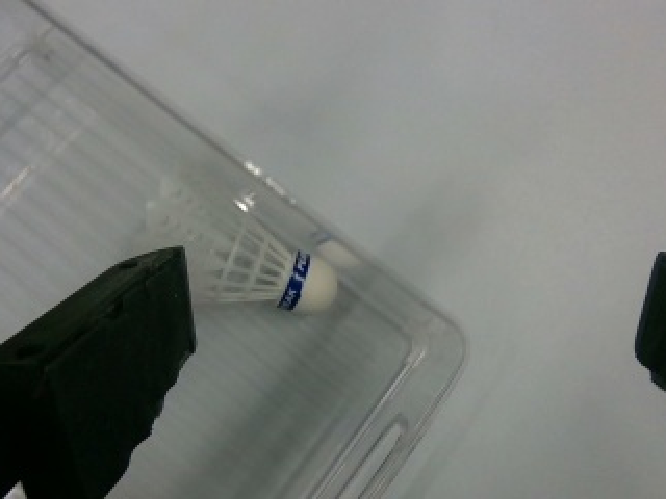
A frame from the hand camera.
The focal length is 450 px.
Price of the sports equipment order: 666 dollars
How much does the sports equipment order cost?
The sports equipment order costs 666 dollars.

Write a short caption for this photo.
Shuttlecock in a clear plastic tray

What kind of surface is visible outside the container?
It is a plain, pale grey or white surface.

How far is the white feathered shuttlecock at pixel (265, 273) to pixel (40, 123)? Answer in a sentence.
The distance from the white feathered shuttlecock at pixel (265, 273) to pixel (40, 123) is 13.5 cm.

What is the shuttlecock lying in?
A clear plastic container

